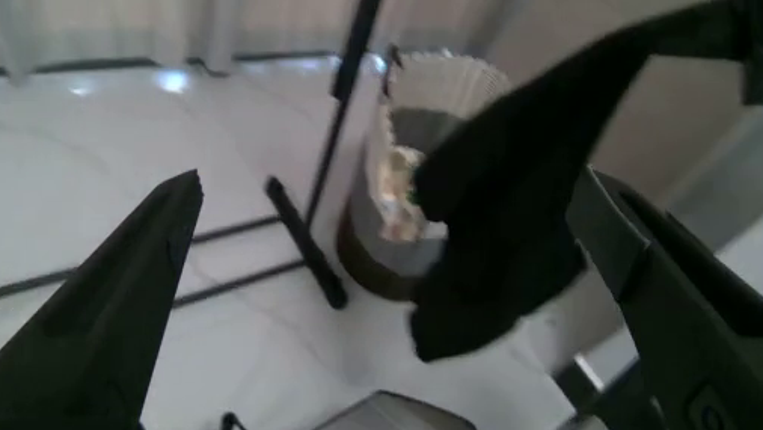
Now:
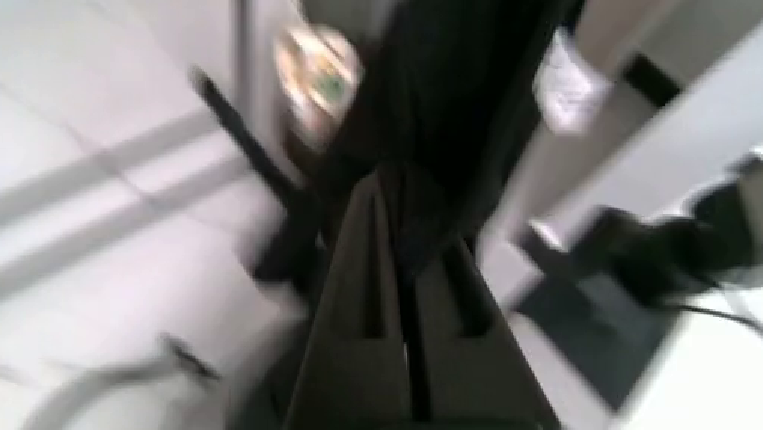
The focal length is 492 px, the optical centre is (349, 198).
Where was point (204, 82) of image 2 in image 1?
[276, 186]
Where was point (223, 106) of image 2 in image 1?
[290, 210]
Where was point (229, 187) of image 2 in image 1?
[287, 283]
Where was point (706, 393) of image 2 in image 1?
out of view
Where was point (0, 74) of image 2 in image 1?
[100, 155]
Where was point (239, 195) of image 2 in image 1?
[295, 292]
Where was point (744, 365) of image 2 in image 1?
out of view
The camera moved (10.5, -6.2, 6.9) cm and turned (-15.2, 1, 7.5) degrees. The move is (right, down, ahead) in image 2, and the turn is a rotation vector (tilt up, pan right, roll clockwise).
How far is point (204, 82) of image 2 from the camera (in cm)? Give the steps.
Match in image 1: (276, 186)
Lens distortion: small
Without the rotation = (276, 186) rotated by (15.2, -1, -7.5) degrees = (254, 62)
Shift in x = 254 - 204 = 50 px
Pixels from centre = 254 - 349 = -95 px
Depth = (focal length · move right - pixels from centre · move ahead) / shift = (492 · 10.5 - (-95) · 6.9) / 50 = (5166 - (-655.5)) / 50 = 5821.5 / 50 = 116.4 cm
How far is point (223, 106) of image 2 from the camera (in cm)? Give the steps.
Match in image 1: (290, 210)
Lens distortion: small
Without the rotation = (290, 210) rotated by (15.2, -1, -7.5) degrees = (273, 86)
Shift in x = 273 - 223 = 50 px
Pixels from centre = 273 - 349 = -76 px
Depth = (focal length · move right - pixels from centre · move ahead) / shift = (492 · 10.5 - (-76) · 6.9) / 50 = (5166 - (-524.4)) / 50 = 5690.4 / 50 = 113.8 cm
